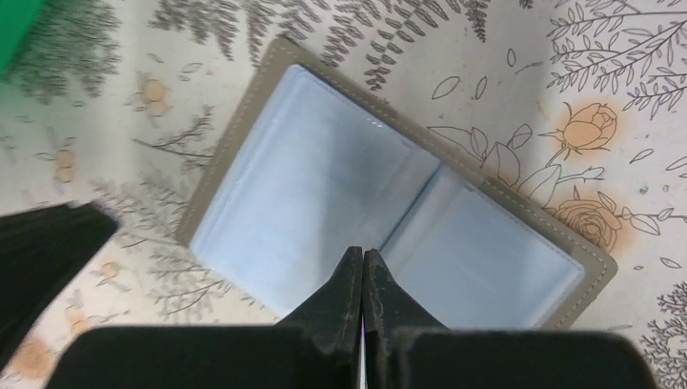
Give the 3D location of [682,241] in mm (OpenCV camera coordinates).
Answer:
(129, 18, 148)

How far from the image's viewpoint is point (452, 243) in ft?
0.536

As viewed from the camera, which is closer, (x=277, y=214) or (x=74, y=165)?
(x=277, y=214)

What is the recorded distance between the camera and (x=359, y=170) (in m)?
0.166

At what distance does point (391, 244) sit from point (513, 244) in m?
0.048

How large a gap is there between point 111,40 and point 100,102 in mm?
28

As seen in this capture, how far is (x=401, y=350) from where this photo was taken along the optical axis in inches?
1.28

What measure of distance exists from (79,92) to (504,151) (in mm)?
193

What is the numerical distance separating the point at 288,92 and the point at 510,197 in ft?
0.329

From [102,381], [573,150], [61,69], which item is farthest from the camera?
[61,69]

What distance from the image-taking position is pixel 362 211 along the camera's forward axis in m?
0.169

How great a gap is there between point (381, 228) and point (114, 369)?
14.0 cm

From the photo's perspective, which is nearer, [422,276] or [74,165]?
[422,276]

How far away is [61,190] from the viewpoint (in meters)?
0.212

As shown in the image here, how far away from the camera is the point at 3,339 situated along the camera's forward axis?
0.335 feet

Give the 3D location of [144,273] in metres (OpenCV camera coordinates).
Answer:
(-0.098, 0.039, 0.208)

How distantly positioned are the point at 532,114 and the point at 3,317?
172 mm

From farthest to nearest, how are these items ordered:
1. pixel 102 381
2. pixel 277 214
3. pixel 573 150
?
pixel 277 214, pixel 573 150, pixel 102 381

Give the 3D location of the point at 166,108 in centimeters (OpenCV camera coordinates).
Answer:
(-7.9, -3.9, 19.0)

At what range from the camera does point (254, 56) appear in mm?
177

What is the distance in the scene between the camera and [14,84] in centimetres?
20.8

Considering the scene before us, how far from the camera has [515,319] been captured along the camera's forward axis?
6.40 inches
